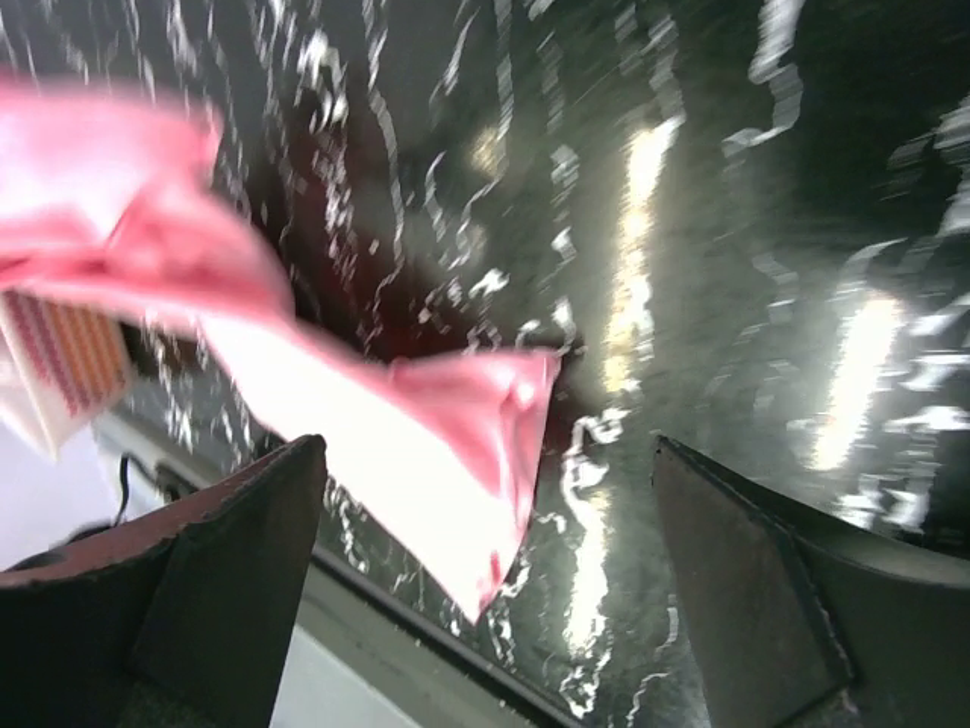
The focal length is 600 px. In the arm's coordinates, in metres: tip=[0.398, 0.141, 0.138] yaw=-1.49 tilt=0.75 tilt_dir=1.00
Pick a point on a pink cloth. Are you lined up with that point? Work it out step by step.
Pink cloth: pixel (463, 458)
Going straight down, the gripper lands at: (675, 308)
Offset right in the image ≈ -0.095 m
Offset up in the image ≈ -0.096 m
Image right, in the arm's axes = (cos(yaw), sin(yaw)) = (cos(-1.49), sin(-1.49)) = (0.081, -0.997)
Image up, in the arm's axes = (-sin(yaw), cos(yaw)) = (0.997, 0.081)
Move = offset right × image right + offset up × image up = -0.095 × (0.081, -0.997) + (-0.096) × (0.997, 0.081) = (-0.103, 0.087) m
New position = tip + move = (0.398, 0.141) + (-0.103, 0.087) = (0.295, 0.228) m
Distance to move = √((-0.103)² + 0.087²) = 0.135 m
Lined up (within 0.02 m)? 0.135 ≥ 0.02, so no
